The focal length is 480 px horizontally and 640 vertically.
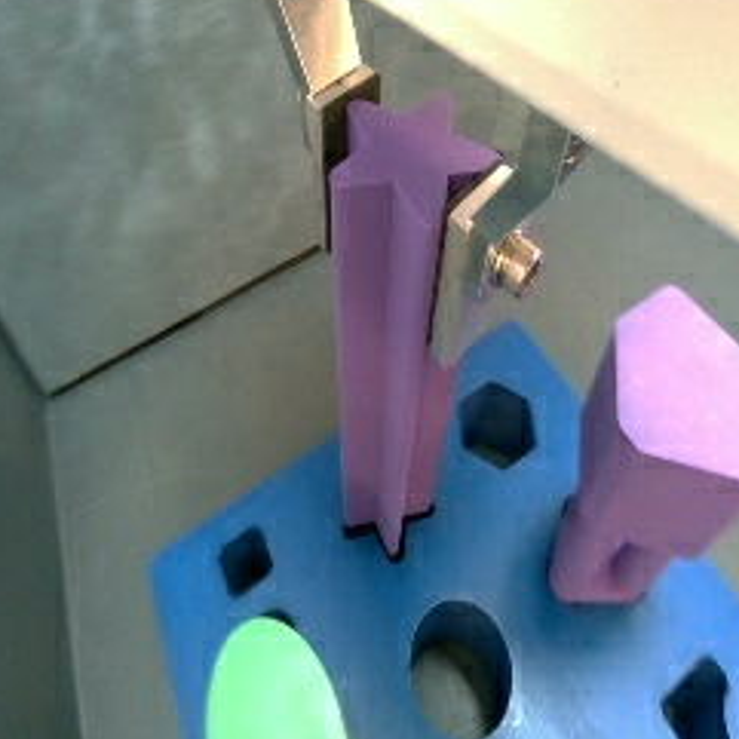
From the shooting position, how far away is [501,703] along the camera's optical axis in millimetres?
215

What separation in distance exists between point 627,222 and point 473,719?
32.9cm

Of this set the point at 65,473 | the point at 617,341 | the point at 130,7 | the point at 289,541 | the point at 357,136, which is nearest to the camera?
the point at 357,136

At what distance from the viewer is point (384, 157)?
5.00 inches

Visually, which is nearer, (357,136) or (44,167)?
(357,136)

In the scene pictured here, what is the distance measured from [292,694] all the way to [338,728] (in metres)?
0.011

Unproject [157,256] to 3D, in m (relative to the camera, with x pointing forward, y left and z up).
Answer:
(0.361, 0.160, 0.065)

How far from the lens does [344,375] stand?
6.59 inches

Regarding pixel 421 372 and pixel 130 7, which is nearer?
pixel 421 372

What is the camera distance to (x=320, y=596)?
8.69 inches

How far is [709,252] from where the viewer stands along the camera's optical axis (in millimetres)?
385

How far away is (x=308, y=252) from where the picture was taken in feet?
1.326

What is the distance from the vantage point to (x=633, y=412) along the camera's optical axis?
0.140 meters

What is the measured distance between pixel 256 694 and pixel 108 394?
0.969ft

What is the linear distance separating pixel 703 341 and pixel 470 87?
1.126 feet

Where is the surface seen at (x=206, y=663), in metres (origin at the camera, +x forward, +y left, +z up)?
(0.208, 0.071, -0.097)

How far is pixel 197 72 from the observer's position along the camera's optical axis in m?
0.360

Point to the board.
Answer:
[197,587]
